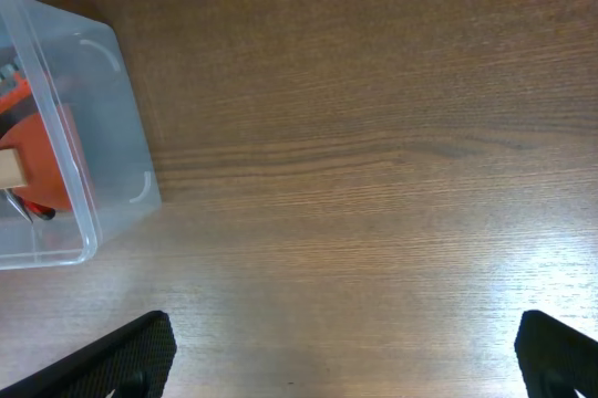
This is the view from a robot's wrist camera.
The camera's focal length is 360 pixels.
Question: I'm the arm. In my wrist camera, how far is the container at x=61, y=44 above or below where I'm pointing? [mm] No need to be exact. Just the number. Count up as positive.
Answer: +65

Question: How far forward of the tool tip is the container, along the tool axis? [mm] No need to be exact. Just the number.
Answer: 191

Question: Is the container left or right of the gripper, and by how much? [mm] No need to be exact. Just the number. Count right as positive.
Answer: -192

